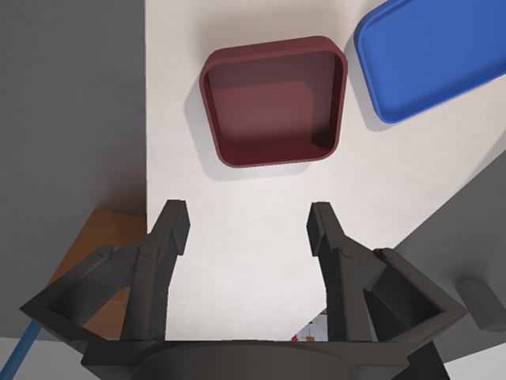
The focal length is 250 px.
does the tool need to go right to center on the tray at [275, 100]
Return a boolean.
true
Is the tray at [275, 100] still farther away than 11 centimetres along the line the tool tip is pointing? Return a boolean.
true
Is the gap between the fingertips and the tray at [428, 52] smaller than 14 centimetres? Return a boolean.
false
Which of these is nearer to the robot's fingertips: point [217, 142] or point [168, 107]?
point [217, 142]
tcp to point [222, 16] along the approach axis, how far
(in centimeters) Digits only.
26.6
Work out how far left or right point [222, 16] is from the claw. (in centimeters)
left: 3.2
